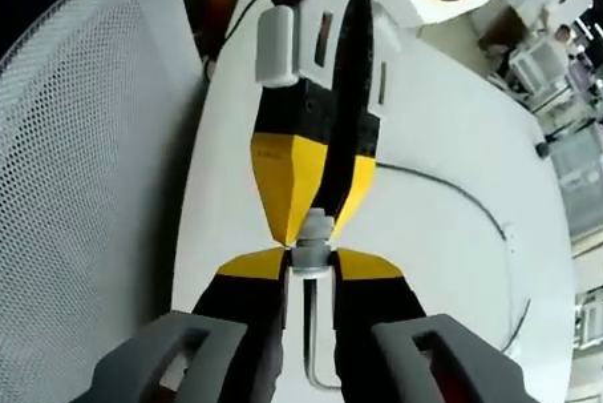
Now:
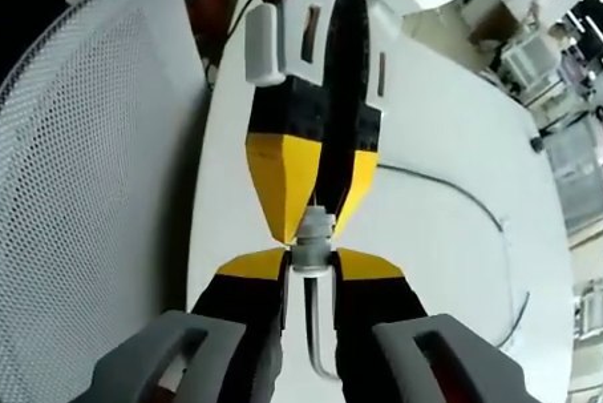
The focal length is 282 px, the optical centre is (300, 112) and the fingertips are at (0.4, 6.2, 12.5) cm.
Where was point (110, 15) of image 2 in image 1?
[105, 4]
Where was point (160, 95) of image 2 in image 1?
[154, 86]
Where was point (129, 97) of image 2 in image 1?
[122, 87]
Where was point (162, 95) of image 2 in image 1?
[157, 86]
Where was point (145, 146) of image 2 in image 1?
[137, 137]
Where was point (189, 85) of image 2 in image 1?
[185, 79]
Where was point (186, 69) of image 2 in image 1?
[183, 62]
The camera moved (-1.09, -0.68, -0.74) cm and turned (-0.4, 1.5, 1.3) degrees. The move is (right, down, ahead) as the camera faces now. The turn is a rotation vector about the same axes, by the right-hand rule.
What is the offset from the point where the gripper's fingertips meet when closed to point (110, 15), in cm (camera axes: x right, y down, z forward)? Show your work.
Same point in image 1: (105, 4)
Lens distortion: too large to triangulate
Estimated depth ≈ 16.3 cm
Right of the camera ≈ -13.8 cm
Down from the camera ≈ -7.1 cm
Offset = (right, down, depth) − fingertips = (-13.8, -7.1, 16.3) − (0.4, 6.2, 12.5) = (-14.2, -13.3, 3.8) cm
Would closing now pinch that exact spot? no
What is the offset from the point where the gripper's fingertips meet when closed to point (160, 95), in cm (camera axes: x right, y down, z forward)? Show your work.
Same point in image 1: (154, 86)
Lens distortion: too large to triangulate
Estimated depth ≈ 25.1 cm
Right of the camera ≈ -13.7 cm
Down from the camera ≈ -1.7 cm
Offset = (right, down, depth) − fingertips = (-13.7, -1.7, 25.1) − (0.4, 6.2, 12.5) = (-14.1, -7.9, 12.6) cm
Would closing now pinch that exact spot? no
